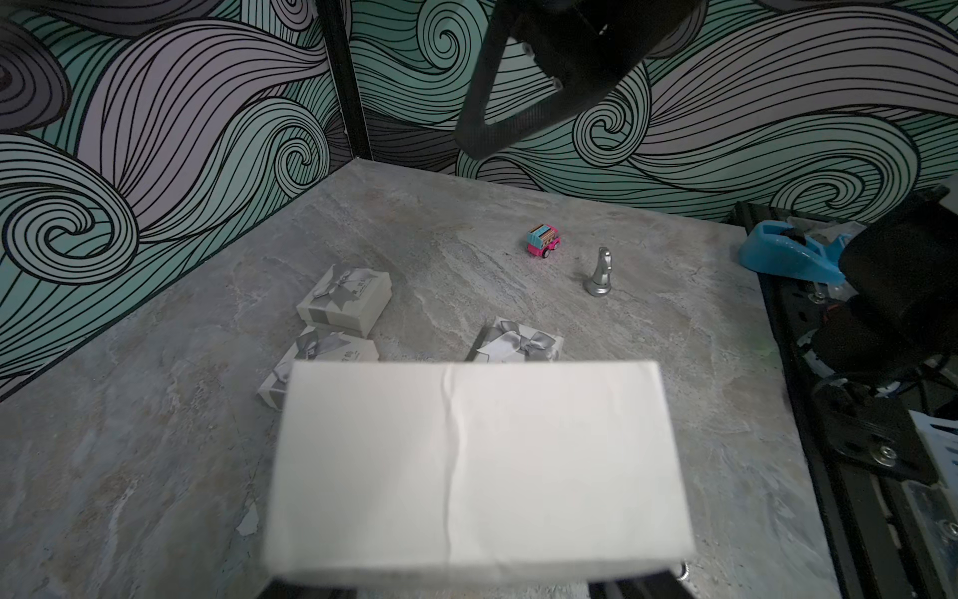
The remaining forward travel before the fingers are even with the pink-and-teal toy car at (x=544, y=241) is 14.7 in.
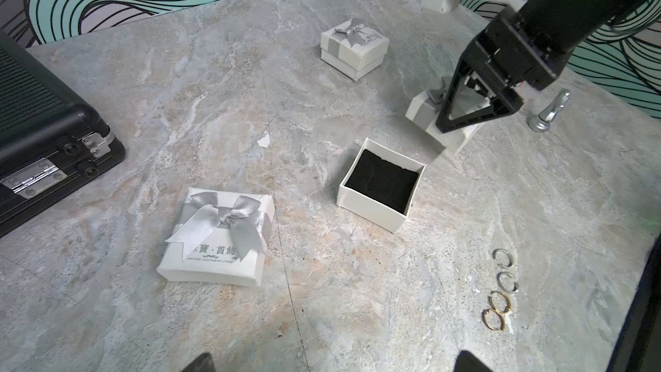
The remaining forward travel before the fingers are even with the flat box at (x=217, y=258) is 3.8 in.
